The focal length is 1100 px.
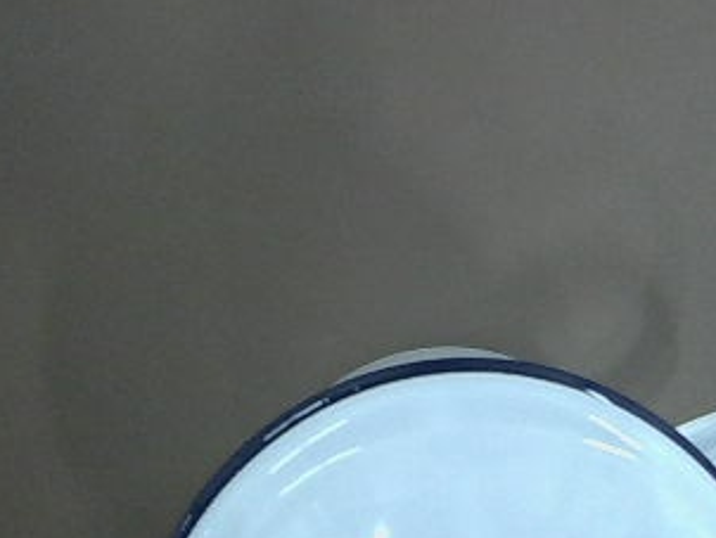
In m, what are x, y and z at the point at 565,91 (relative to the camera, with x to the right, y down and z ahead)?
(0.054, -0.046, 0.282)

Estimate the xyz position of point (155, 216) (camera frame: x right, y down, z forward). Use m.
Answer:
(-0.052, -0.014, 0.288)

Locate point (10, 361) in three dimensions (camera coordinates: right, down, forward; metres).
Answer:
(-0.088, 0.023, 0.291)

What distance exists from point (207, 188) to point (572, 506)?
5.63 inches

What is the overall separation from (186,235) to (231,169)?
21mm

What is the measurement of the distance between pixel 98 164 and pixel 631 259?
5.53 inches

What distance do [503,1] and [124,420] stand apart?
146mm

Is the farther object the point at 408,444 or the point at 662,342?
the point at 662,342

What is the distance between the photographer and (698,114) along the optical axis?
28.1 centimetres

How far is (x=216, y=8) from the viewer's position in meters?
0.29

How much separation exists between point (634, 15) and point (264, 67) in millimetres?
98

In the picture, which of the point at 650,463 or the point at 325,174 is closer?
the point at 650,463

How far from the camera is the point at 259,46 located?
0.29 metres

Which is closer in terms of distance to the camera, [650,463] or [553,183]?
[650,463]

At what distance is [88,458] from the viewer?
29.1 centimetres

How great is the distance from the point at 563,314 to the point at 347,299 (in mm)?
56

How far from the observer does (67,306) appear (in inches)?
11.42

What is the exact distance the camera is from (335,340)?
0.942ft

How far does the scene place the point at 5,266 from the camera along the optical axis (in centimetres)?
29.0

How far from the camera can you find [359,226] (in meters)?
0.29

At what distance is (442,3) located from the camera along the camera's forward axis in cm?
28.3
